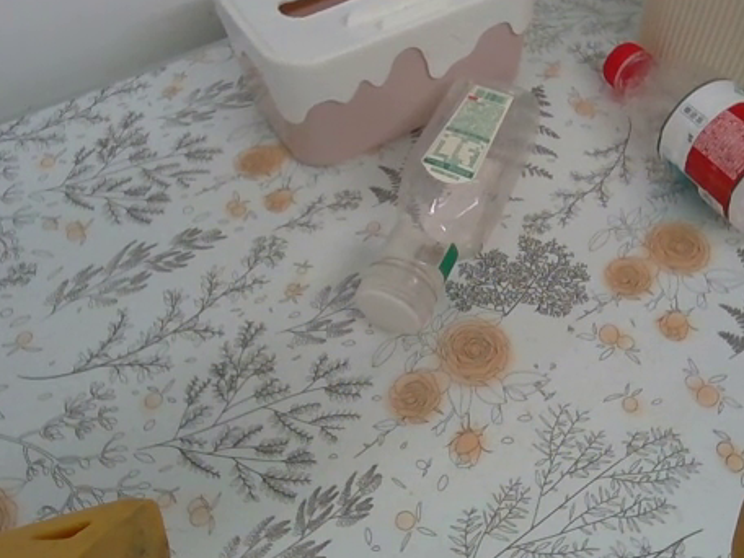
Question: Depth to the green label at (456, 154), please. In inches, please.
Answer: Approximately 14.1 inches.

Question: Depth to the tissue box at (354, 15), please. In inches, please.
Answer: Approximately 14.9 inches.

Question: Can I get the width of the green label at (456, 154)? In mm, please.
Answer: Something like 28 millimeters.

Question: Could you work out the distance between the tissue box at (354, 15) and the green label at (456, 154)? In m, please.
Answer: It comes to 0.107 meters.

